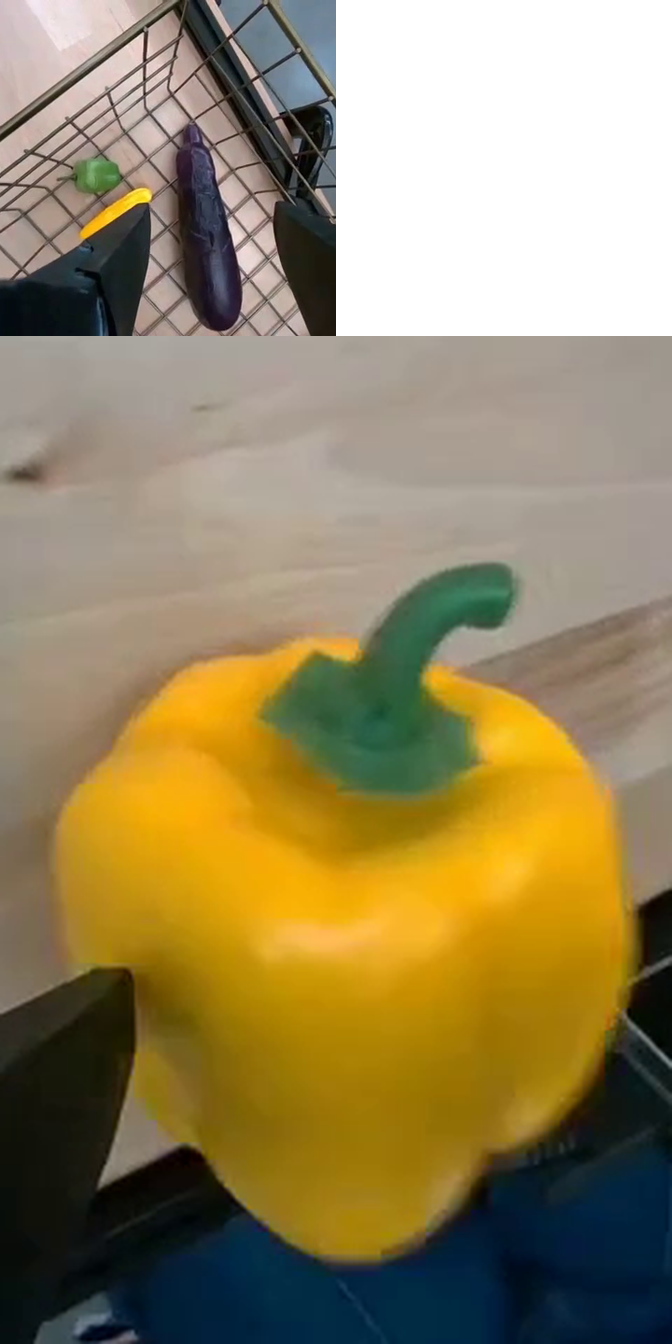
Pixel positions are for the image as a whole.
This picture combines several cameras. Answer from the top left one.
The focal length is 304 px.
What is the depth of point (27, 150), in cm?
15.2
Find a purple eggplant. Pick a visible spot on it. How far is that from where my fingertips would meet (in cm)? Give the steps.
Where the fingertips would meet: pixel (207, 220), depth ≈ 10.9 cm
Purple eggplant: pixel (207, 244), depth ≈ 22.6 cm
Forward = object depth − fingertip depth = 22.6 − 10.9 = 11.7 cm
Right of the fingertips ≈ 1.2 cm
Down from the fingertips ≈ 3.8 cm
Total distance = √(forward² + right² + down²) = √(11.7² + 1.2² + 3.8²) = 12.4 cm
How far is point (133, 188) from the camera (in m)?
0.251
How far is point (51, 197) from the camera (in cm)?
24.0
